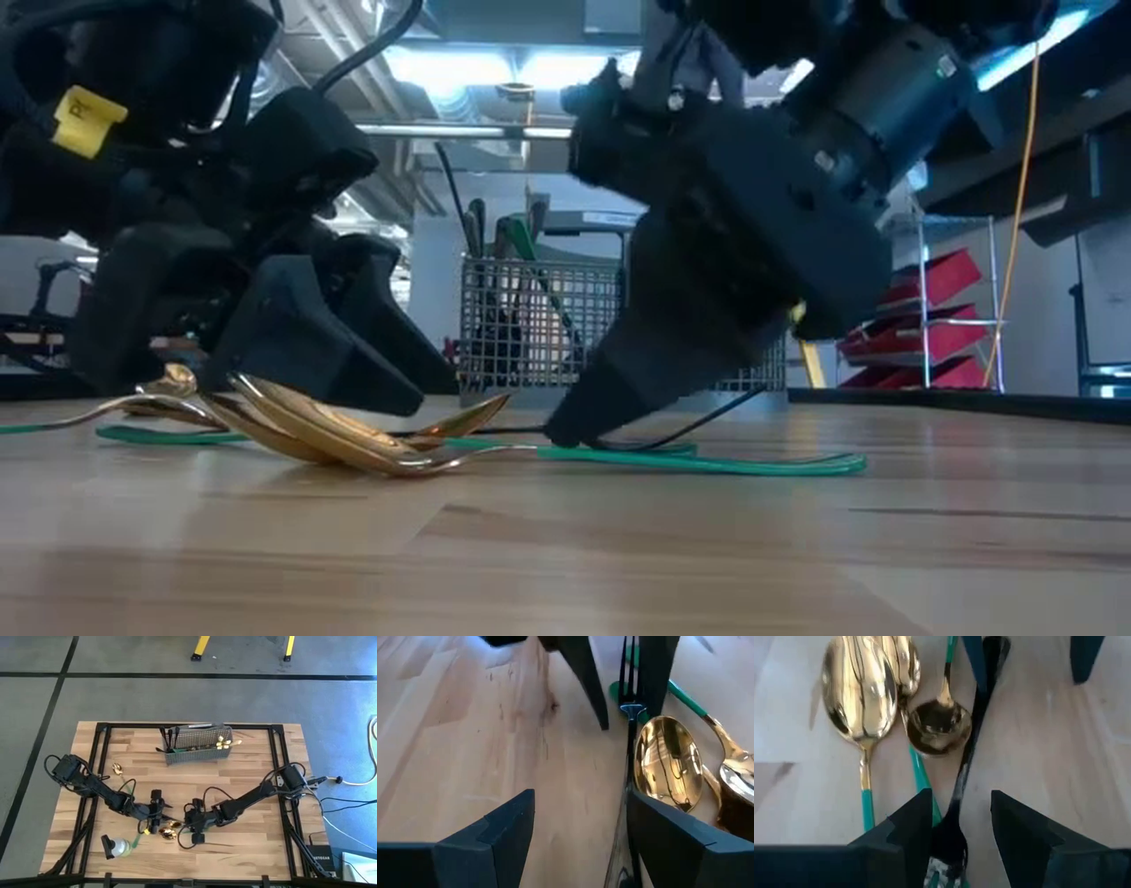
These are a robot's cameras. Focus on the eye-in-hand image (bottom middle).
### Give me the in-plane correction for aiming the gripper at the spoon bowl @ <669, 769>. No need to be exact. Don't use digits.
right by five centimetres, then up by one centimetre

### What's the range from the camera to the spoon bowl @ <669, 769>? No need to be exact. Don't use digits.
eleven centimetres

